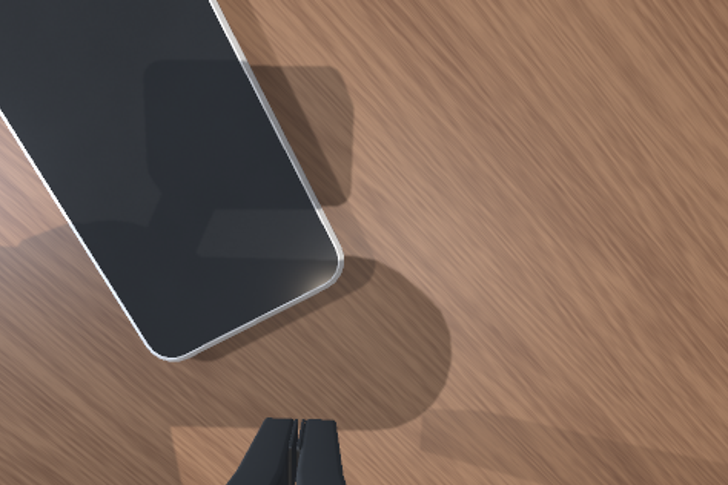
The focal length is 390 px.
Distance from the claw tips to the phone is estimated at 10 cm.
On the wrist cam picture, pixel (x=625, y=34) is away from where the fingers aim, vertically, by 12 cm up.
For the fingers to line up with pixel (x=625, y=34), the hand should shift 10 cm right.
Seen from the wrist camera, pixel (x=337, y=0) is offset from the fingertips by 1 cm right.
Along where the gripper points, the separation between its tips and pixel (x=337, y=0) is 3 cm.
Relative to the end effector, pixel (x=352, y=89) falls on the right.
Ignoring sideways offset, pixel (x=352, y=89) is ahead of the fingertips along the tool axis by 3 cm.
